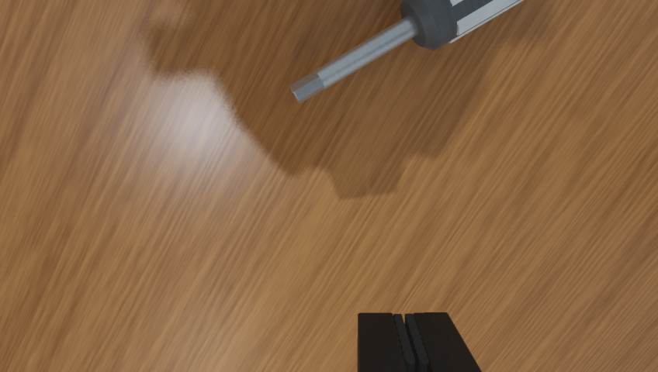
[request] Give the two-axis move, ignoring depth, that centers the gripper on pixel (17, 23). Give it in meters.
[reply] left 0.113 / up 0.080
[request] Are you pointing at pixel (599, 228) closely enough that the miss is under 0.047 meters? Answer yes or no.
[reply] no
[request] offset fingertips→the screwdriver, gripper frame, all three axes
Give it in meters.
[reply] right 0.011 / up 0.081 / forward 0.058
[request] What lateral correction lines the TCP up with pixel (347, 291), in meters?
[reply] left 0.010
